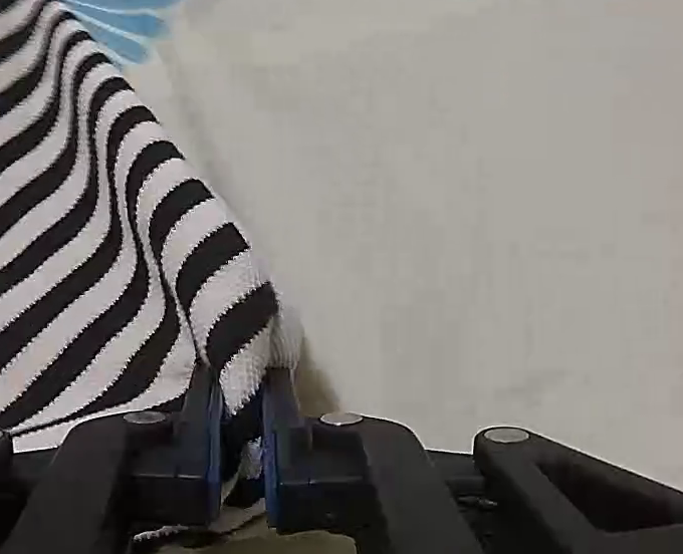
How far does the spot at x=435, y=358 lie from the point of view of this shot? Tell me briefly.
Roughly 22.9 centimetres.
What's the depth to the spot at x=305, y=249? Tell me briefly.
Approximately 25.7 centimetres.
For the spot at x=145, y=33 and the spot at x=403, y=334, whose distance to the camera is larger? Tell me briefly.
The more distant is the spot at x=145, y=33.
Quick one: depth of the spot at x=617, y=12? Tell me briefly.
Approximately 34.1 centimetres.
Determine whether the spot at x=329, y=491 is located at a distance greater than 5 centimetres from the camera.
Yes
